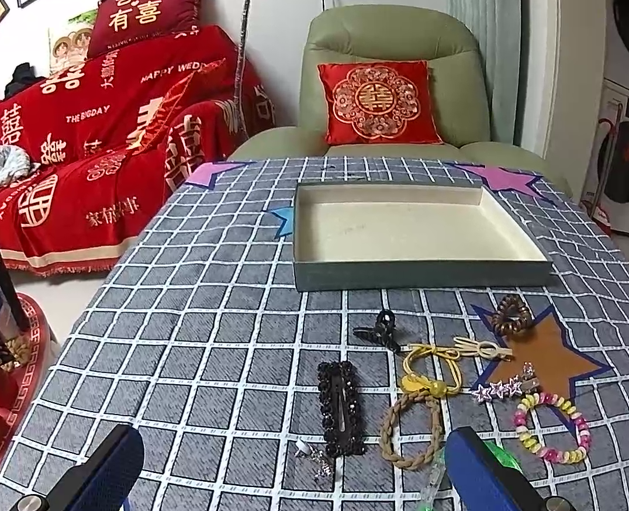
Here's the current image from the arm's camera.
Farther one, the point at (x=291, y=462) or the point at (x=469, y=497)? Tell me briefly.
The point at (x=291, y=462) sits farther back.
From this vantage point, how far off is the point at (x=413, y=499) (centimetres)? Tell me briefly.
Its depth is about 19.3 cm.
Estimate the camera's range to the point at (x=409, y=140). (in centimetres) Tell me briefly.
About 123.5 cm from the camera.
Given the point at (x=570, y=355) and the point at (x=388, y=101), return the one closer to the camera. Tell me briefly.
Going with the point at (x=570, y=355).
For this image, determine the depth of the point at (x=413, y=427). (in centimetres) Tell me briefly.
Roughly 24.0 cm from the viewpoint.
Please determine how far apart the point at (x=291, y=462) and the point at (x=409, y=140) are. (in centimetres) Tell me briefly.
Looks like 122.1 cm.
